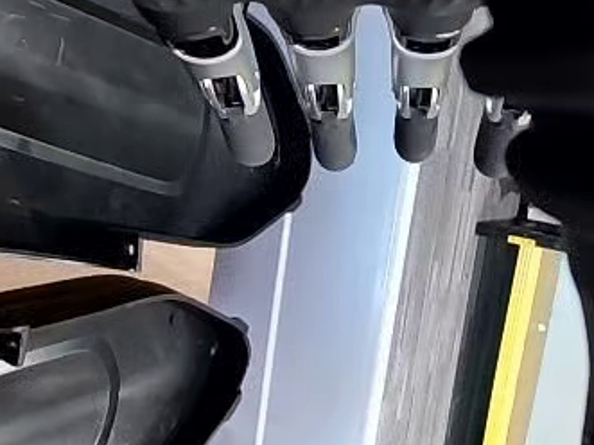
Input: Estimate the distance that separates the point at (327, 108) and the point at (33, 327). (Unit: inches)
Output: Roughly 6.2 inches.
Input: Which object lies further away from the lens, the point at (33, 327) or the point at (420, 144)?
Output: The point at (33, 327) lies farther out.
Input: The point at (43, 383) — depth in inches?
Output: About 10.9 inches from the camera.
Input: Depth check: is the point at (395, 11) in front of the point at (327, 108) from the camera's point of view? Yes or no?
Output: Yes.
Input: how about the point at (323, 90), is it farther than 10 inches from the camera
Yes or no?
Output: No.
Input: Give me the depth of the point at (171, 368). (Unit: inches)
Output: 13.1 inches from the camera.
